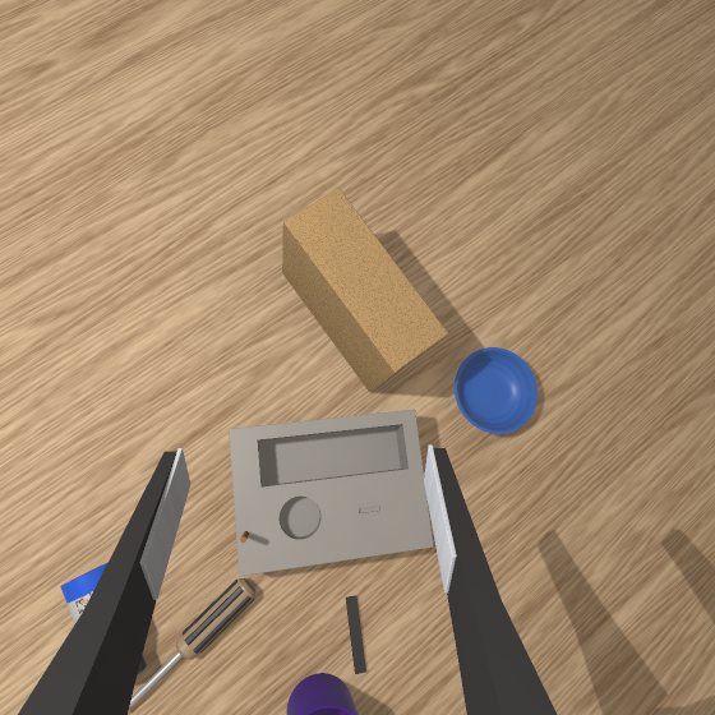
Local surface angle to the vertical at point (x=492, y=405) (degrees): 90
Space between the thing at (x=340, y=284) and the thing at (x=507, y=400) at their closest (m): 0.04
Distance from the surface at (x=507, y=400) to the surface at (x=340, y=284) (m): 0.24
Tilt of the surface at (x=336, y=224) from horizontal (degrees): 0
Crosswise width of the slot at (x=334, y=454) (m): 0.04
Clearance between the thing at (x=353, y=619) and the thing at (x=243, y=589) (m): 0.08
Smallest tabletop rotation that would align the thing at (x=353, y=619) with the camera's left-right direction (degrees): 82
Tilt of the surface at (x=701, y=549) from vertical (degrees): 90
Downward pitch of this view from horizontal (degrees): 76
